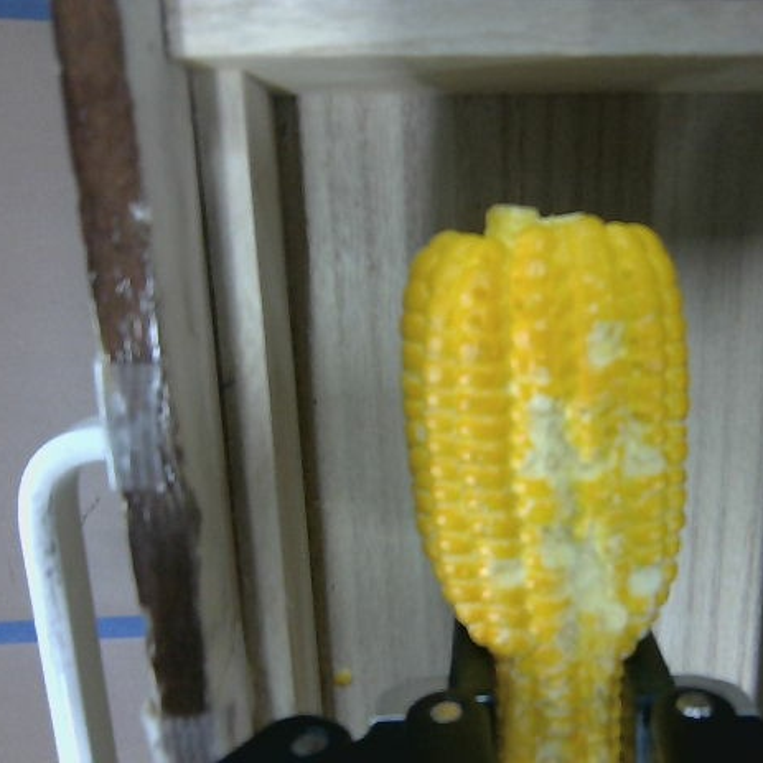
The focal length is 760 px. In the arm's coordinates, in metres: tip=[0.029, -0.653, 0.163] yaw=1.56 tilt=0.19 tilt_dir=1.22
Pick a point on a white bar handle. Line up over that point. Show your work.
White bar handle: at (48, 503)
Spot straight below the gripper: (546, 644)
Gap right in the image ≈ -0.099 m
Gap up in the image ≈ 0.033 m
Image right, in the arm's axes = (cos(yaw), sin(yaw)) = (cos(1.56), sin(1.56)) = (0.011, 1.000)
Image up, in the arm's axes = (-sin(yaw), cos(yaw)) = (-1.000, 0.011)
Move = gap right * image right + gap up * image up = -0.099 * (0.011, 1.000) + 0.033 * (-1.000, 0.011) = (-0.034, -0.099) m
Goal = tip + move = (0.029, -0.653) + (-0.034, -0.099) = (-0.005, -0.752) m
Distance to move = sqrt((-0.034)^2 + (-0.099)^2) = 0.105 m
Lined up before the move (within 0.02 m)? 0.105 >= 0.02, so no
